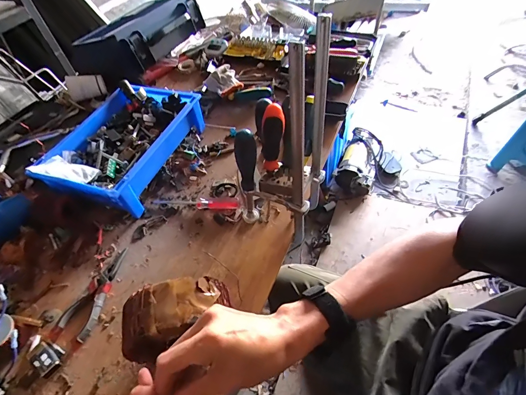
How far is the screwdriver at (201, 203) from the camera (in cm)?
58.7
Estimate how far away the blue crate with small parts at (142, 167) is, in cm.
65.3
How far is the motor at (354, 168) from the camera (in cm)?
149.9
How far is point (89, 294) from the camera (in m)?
0.477
